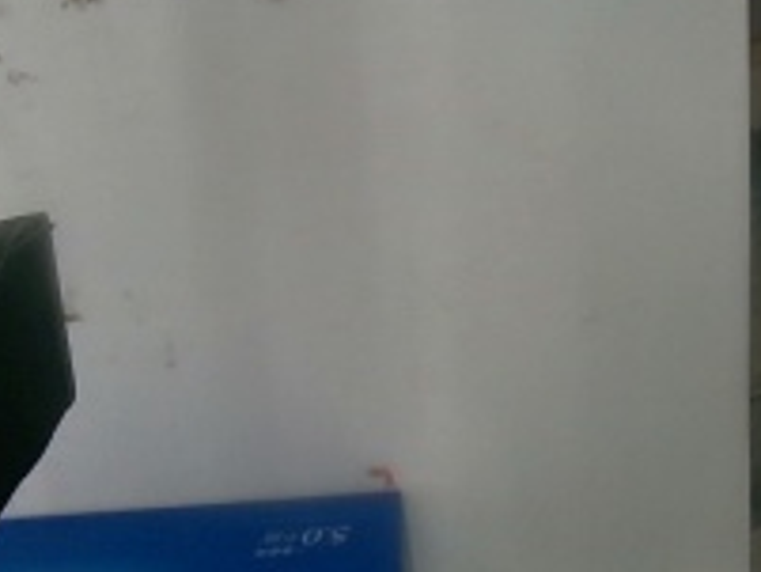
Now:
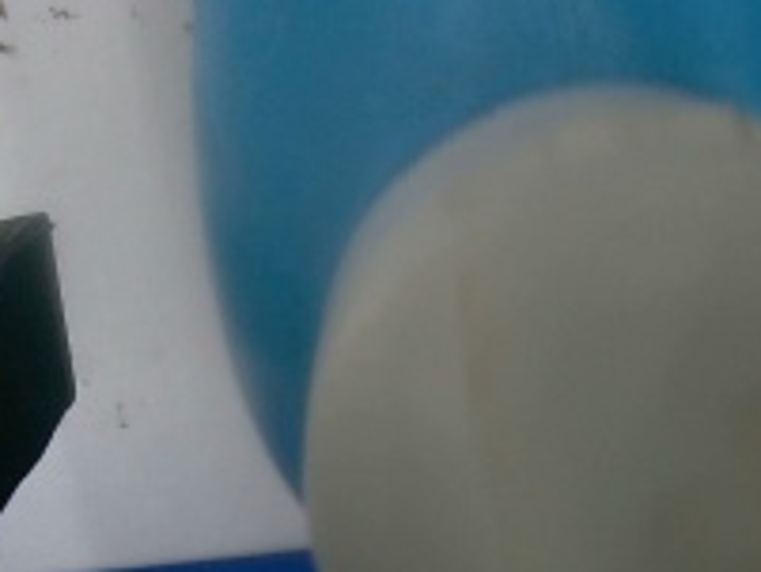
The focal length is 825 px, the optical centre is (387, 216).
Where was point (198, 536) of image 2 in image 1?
[235, 477]
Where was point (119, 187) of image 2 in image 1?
[189, 134]
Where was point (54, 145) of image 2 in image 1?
[133, 91]
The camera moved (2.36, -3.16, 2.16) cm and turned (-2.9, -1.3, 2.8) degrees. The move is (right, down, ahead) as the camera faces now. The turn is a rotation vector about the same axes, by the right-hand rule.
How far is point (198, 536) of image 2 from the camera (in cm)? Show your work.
Match in image 1: (235, 477)
Lens distortion: small
With the camera's turn undone = (235, 477) rotated by (2.9, 1.3, -2.8) degrees = (268, 437)
Parallax in y = 437 − 536 = -99 px
Pixels from centre = 437 − 216 = 221 px
Depth = (focal length × move down − pixels from centre × move ahead) ÷ parallax = (825 × (-3.16) − 221 × 2.16) ÷ (-99) = (-2607 − 477.36) ÷ (-99) = -3084.36 ÷ (-99) = 31.2 cm
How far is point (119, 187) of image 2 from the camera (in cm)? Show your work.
Match in image 1: (189, 134)
Lens distortion: small
With the camera's turn undone = (189, 134) rotated by (2.9, 1.3, -2.8) degrees = (203, 101)
Parallax in y = 101 − 187 = -86 px
Pixels from centre = 101 − 216 = -115 px
Depth = (focal length × move down − pixels from centre × move ahead) ÷ parallax = (825 × (-3.16) − (-115) × 2.16) ÷ (-86) = (-2607 − (-248.4)) ÷ (-86) = -2358.6 ÷ (-86) = 27.4 cm
